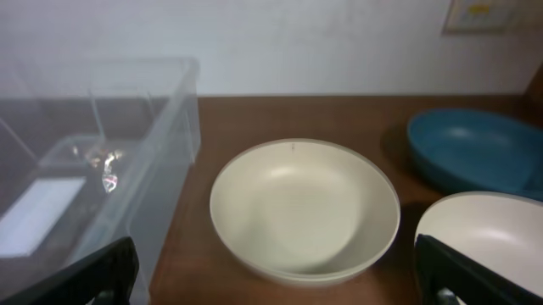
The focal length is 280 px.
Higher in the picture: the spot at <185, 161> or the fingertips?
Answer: In the picture, the spot at <185, 161> appears higher than the fingertips.
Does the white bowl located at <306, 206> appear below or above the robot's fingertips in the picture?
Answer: The white bowl located at <306, 206> appears above the robot's fingertips in the picture.
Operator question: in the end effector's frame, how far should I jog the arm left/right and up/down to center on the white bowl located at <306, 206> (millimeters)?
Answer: The in-plane displacement from the gripper axis to the white bowl located at <306, 206> amounts to 46 millimetres to the right and 137 millimetres down.
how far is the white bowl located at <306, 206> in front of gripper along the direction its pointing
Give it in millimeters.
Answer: Ignoring sideways offset, the white bowl located at <306, 206> is ahead of the fingertips along the gripper's axis by 218 millimetres.
